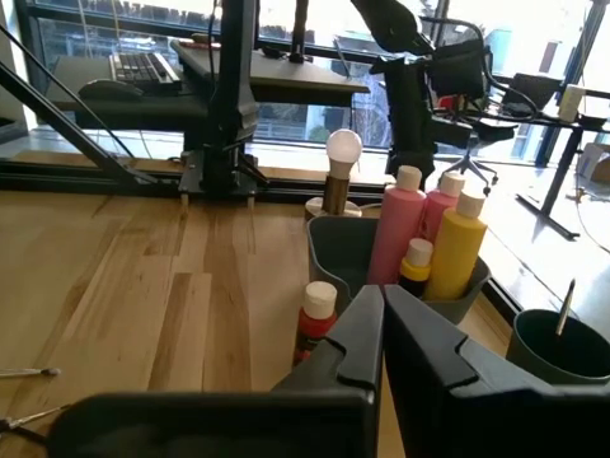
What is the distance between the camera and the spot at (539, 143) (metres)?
3.734 m.
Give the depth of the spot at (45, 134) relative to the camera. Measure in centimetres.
321.5 cm.
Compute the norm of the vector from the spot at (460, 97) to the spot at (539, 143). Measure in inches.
150.9 in.
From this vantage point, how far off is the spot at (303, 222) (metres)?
0.691 m.
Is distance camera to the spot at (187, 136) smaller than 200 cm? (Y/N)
Y.
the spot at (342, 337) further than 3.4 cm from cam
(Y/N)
Y.
